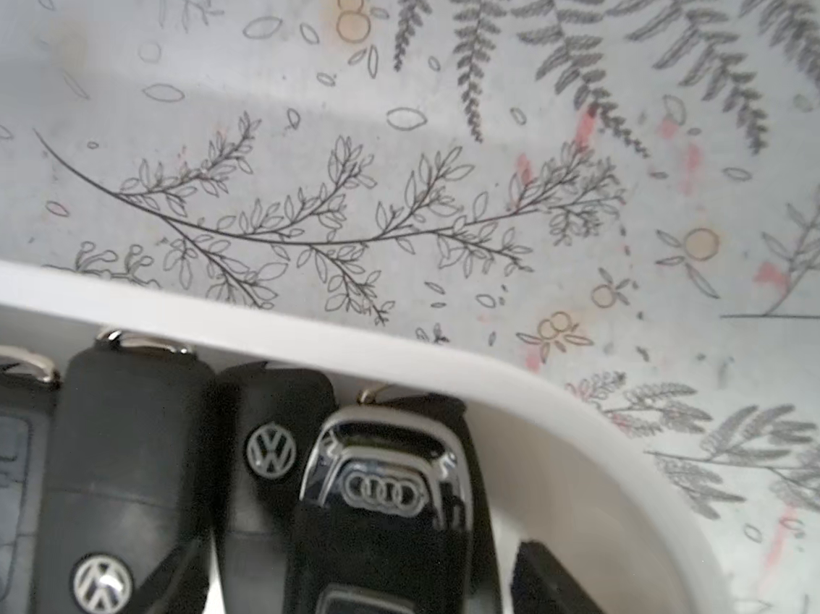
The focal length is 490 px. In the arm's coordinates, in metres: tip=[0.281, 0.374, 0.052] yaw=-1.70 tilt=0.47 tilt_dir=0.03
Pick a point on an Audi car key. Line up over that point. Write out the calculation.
Audi car key: pixel (386, 511)
Spot straight below the gripper: (362, 553)
Error right in the image ≈ 0.005 m
Error up in the image ≈ 0.009 m
Image right, in the arm's axes = (cos(yaw), sin(yaw)) = (cos(-1.70), sin(-1.70)) = (-0.129, -0.992)
Image up, in the arm's axes = (-sin(yaw), cos(yaw)) = (0.992, -0.129)
Move = error right × image right + error up × image up = 0.005 × (-0.129, -0.992) + 0.009 × (0.992, -0.129) = (0.008, -0.006) m
Goal = tip + move = (0.281, 0.374) + (0.008, -0.006) = (0.289, 0.368) m
Length of the move = √(0.008² + (-0.006)²) = 0.010 m
Lined up before moving (within 0.02 m)? 0.010 < 0.02, so yes
